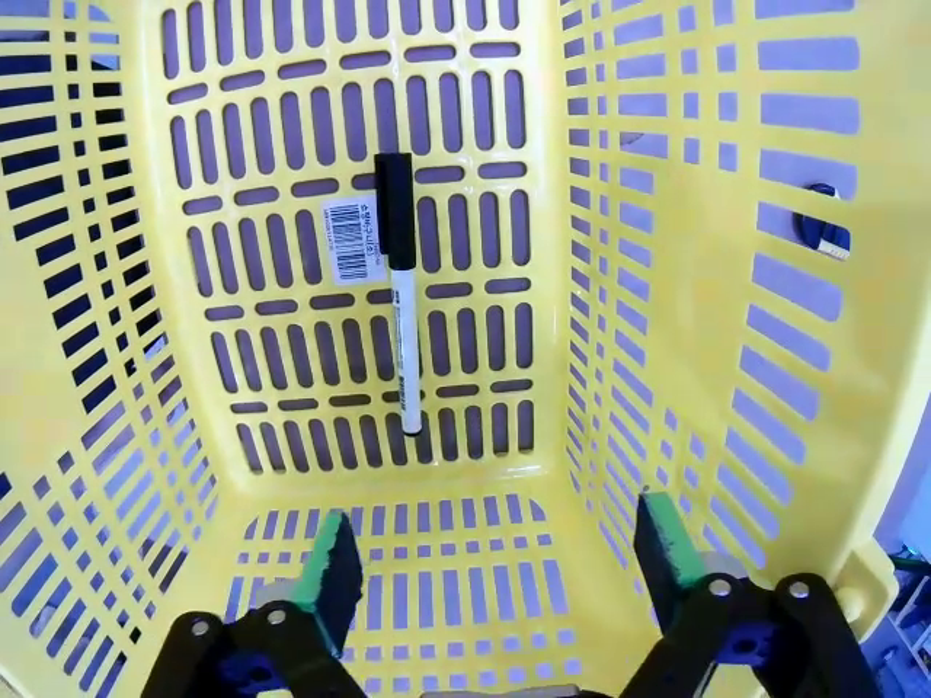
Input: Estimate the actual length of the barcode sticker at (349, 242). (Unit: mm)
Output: 40 millimeters
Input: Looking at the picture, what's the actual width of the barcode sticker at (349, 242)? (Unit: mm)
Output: 23 millimeters
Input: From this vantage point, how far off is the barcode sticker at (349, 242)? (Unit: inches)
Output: 9.0 inches
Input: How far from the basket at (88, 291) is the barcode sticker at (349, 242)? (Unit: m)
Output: 0.117 meters
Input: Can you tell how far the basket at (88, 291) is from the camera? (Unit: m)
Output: 0.169 meters
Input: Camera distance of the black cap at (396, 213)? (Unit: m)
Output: 0.214 meters
